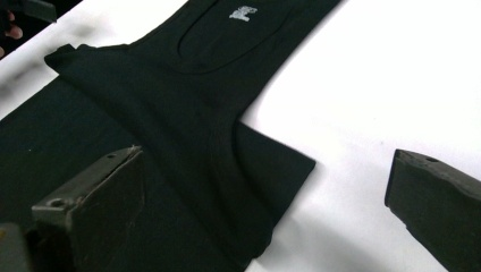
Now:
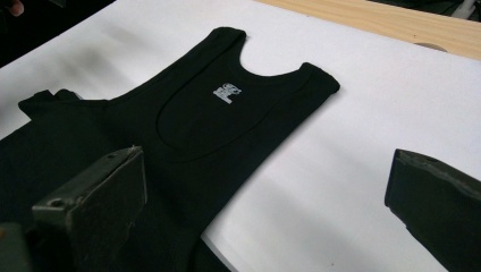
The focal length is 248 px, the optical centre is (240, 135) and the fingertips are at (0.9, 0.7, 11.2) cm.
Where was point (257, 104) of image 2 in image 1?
[274, 15]
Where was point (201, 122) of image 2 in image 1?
[222, 40]
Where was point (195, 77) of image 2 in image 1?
[210, 9]
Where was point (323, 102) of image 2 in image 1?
[339, 1]
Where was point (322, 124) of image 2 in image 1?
[342, 16]
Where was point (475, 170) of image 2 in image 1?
out of view
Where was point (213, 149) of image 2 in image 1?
[238, 56]
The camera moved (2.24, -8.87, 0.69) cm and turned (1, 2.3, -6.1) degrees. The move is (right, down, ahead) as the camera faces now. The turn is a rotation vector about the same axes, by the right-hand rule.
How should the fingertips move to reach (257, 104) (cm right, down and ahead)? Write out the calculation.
In image 1: (274, 15)
Lens distortion: small
Corrected for the turn = (274, 15) rotated by (-1, -2.3, 6.1) degrees = (276, 25)
Shift in y = 25 - 104 = -79 px
Pixels from centre = 25 - 135 = -110 px
Depth = (focal length * move down - pixels from centre * move ahead) / shift = (248 * (-8.87) - (-110) * 0.69) / (-79) = (-2199.76 - (-75.9)) / (-79) = -2123.86 / (-79) = 26.9 cm
Right of the camera = (x - centre x) * depth / focal length = (257 - 240) * 26.9 / 248 = 1.8 cm
Down from the camera = (y - centre y) * depth / focal length = (104 - 135) * 26.9 / 248 = -3.4 cm
Offset = (right, down, depth) - fingertips = (1.8, -3.4, 26.9) - (0.9, 0.7, 11.2) = (0.9, -4.1, 15.7) cm
Between the fingers? no
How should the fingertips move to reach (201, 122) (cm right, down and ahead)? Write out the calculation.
In image 1: (222, 40)
Lens distortion: small
Corrected for the turn = (222, 40) rotated by (-1, -2.3, 6.1) degrees = (222, 43)
Shift in y = 43 - 122 = -79 px
Pixels from centre = 43 - 135 = -92 px
Depth = (focal length * move down - pixels from centre * move ahead) / shift = (248 * (-8.87) - (-92) * 0.69) / (-79) = (-2199.76 - (-63.48)) / (-79) = -2136.28 / (-79) = 27.0 cm
Right of the camera = (x - centre x) * depth / focal length = (201 - 240) * 27.0 / 248 = -4.2 cm
Down from the camera = (y - centre y) * depth / focal length = (122 - 135) * 27.0 / 248 = -1.4 cm
Offset = (right, down, depth) - fingertips = (-4.2, -1.4, 27.0) - (0.9, 0.7, 11.2) = (-5.1, -2.1, 15.8) cm
Between the fingers? no
